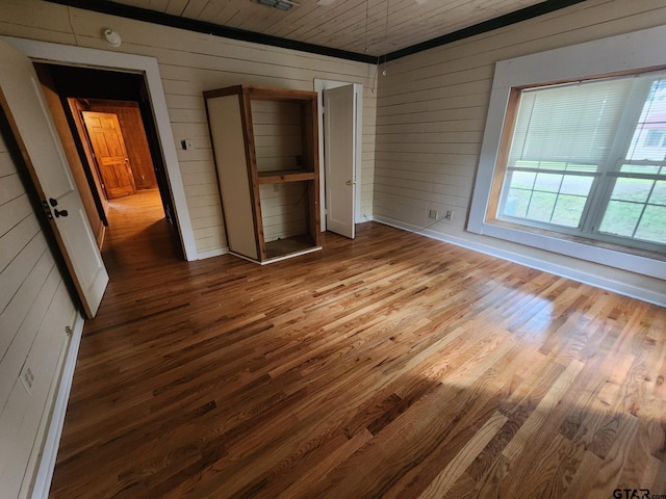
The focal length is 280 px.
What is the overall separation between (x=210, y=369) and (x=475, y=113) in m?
3.73

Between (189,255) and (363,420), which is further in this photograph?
(189,255)

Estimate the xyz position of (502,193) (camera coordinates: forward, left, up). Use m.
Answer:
(3.41, -2.09, 0.69)

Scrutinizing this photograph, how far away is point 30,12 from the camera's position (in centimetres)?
217

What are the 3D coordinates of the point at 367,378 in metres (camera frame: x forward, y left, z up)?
(1.71, -0.21, -0.80)

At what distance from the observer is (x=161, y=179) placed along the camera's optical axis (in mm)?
4445

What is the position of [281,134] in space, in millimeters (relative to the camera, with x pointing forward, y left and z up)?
(3662, 682, 1523)

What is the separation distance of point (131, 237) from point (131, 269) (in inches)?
55.0

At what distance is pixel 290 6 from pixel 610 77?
2.91 m

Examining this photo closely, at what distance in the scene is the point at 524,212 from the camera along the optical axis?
3309mm

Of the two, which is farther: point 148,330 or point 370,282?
point 370,282

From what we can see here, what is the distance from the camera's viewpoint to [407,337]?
2057 mm

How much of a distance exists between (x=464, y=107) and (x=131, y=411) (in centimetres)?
416

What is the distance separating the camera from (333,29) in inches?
123

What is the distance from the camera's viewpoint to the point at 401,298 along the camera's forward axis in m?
2.55

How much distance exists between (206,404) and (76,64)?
3.02 meters

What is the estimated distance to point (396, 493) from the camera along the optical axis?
1160 millimetres

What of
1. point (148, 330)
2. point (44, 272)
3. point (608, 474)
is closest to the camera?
point (608, 474)

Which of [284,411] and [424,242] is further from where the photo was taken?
[424,242]

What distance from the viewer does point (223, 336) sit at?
6.81 feet

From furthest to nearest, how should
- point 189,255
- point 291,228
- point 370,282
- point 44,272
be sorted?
point 291,228 → point 189,255 → point 370,282 → point 44,272

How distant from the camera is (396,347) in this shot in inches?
77.1

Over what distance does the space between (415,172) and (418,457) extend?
3.62 metres
